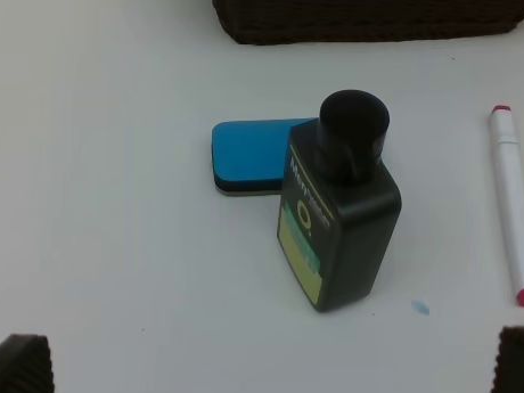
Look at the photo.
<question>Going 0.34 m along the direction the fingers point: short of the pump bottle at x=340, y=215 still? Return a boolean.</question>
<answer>false</answer>
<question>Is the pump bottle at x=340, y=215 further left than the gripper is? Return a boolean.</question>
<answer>false</answer>
